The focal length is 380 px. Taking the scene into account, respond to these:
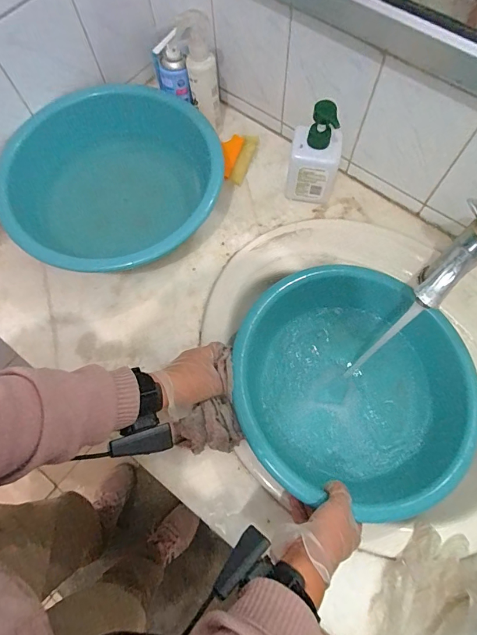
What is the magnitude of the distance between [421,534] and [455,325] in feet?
1.00

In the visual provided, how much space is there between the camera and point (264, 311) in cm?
57.5

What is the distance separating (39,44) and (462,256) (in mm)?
703

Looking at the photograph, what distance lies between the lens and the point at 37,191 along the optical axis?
68.9 centimetres

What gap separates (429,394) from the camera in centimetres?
58.6

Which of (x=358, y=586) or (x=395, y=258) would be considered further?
(x=395, y=258)

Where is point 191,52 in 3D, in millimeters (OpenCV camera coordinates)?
(-75, -429, 608)

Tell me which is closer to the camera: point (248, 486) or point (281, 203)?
point (248, 486)

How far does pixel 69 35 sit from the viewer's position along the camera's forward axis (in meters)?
0.61

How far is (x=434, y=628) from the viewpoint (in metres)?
0.46

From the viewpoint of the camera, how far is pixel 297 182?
25.18 inches

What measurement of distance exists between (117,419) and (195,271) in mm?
307

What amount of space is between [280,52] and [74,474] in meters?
1.25

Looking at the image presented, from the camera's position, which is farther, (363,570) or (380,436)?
(380,436)

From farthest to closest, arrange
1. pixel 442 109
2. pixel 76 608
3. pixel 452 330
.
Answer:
pixel 76 608
pixel 452 330
pixel 442 109

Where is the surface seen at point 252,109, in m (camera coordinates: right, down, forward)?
(0.028, -0.409, 0.737)

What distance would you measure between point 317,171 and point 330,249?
0.13 metres

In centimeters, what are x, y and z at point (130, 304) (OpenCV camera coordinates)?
(-17.9, -2.3, 63.7)

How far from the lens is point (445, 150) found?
54.9 centimetres

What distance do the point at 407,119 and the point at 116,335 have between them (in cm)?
55.6

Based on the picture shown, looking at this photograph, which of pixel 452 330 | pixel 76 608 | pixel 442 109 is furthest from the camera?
pixel 76 608

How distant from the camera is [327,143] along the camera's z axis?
1.924 feet

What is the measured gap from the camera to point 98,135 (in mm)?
690
